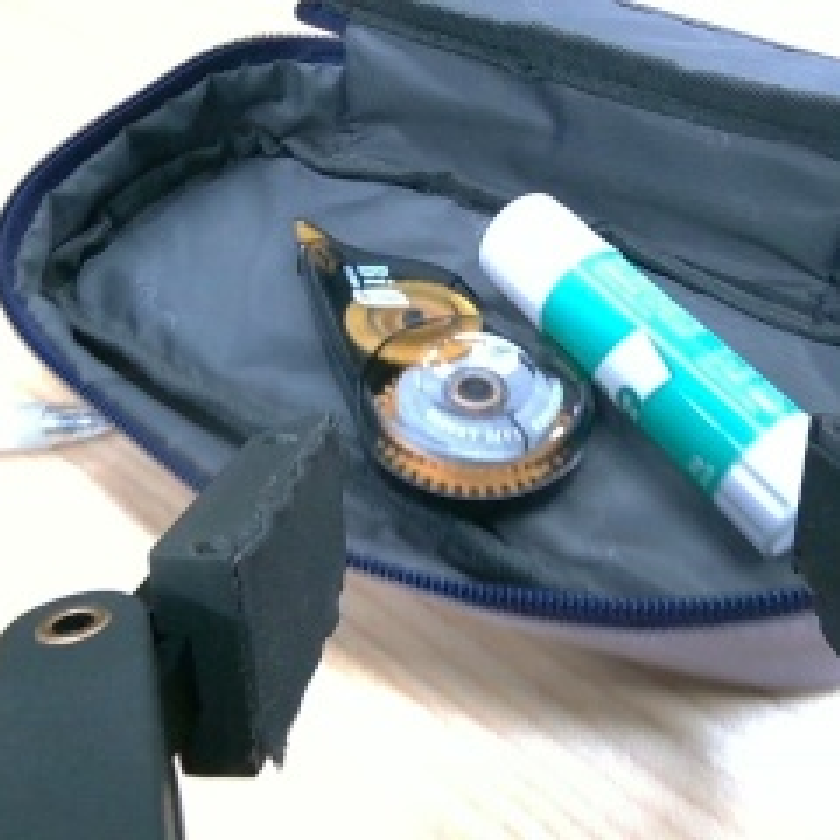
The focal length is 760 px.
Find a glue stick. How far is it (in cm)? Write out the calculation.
Location: (694, 393)
Edge pixels: (620, 405), (699, 326)
Size in the image = √((699 − 620)² + (405 − 326)²) = 112 px
Real size ≈ 2.3 cm
Distance from the camera = focal length × real size / size in the image = 760 × 2.3 / 112 = 15.6 cm
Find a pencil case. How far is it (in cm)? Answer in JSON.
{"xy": [792, 180], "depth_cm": 17.1}
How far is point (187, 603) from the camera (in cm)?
6.7
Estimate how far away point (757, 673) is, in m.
0.137
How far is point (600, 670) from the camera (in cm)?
14.8
